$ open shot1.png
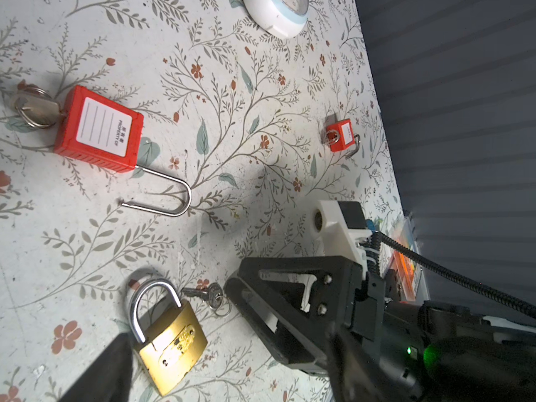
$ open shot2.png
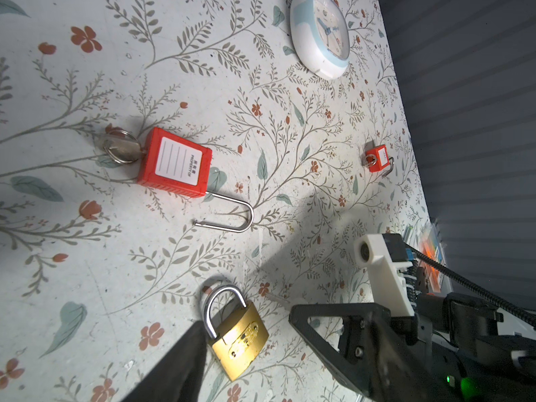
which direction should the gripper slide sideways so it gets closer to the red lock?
Left
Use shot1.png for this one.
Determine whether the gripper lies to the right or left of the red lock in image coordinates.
Right
